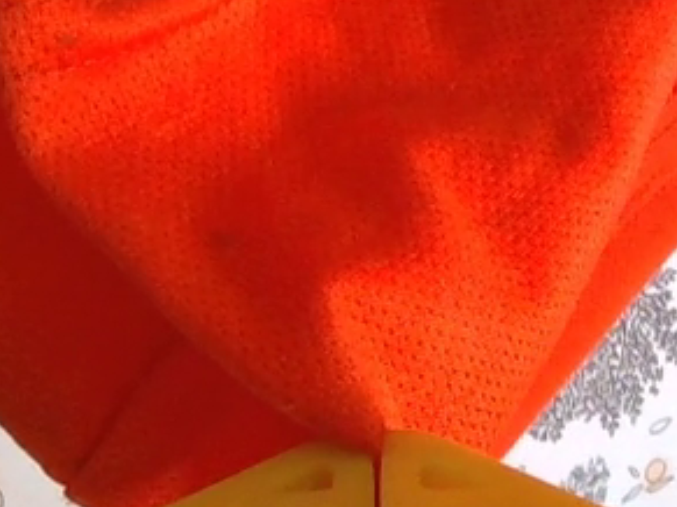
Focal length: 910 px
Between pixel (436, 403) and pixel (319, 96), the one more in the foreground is pixel (436, 403).
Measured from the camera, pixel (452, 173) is 0.106m away.
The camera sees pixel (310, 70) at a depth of 0.118m.
